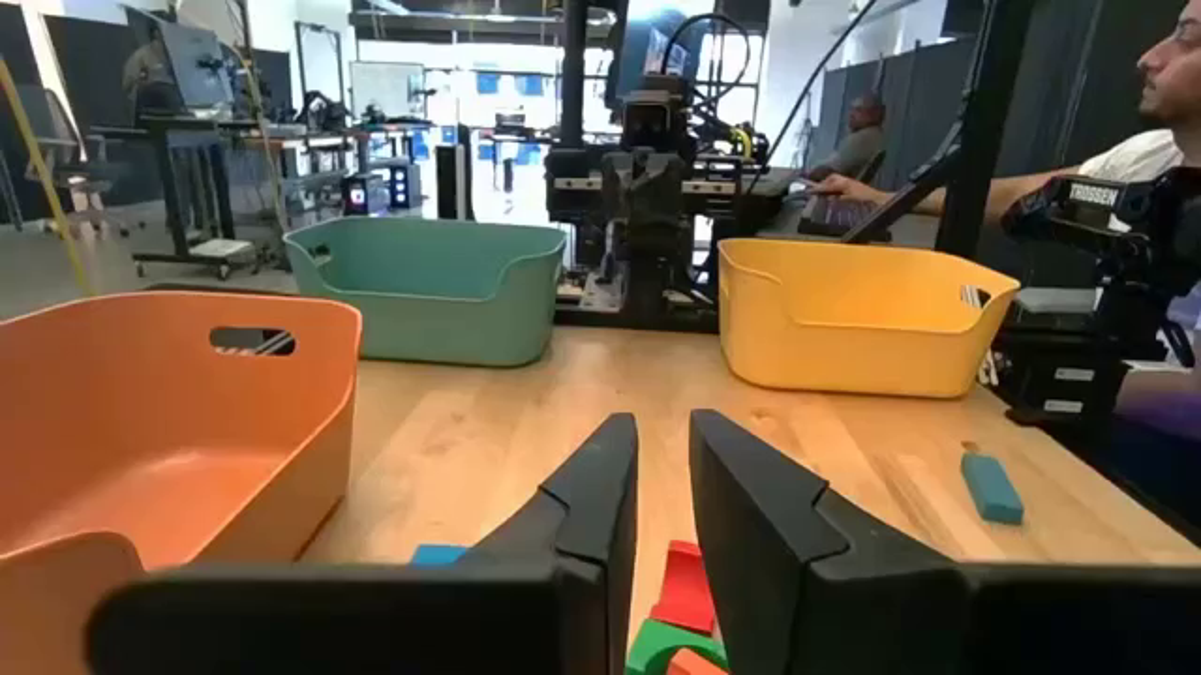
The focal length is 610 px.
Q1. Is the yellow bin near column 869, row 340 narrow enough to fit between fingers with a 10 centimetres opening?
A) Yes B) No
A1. B

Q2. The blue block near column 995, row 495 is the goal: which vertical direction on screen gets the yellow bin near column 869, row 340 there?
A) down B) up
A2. A

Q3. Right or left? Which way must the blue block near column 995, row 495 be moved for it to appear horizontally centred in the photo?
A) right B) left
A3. B

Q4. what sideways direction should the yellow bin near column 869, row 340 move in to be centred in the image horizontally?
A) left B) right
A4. A

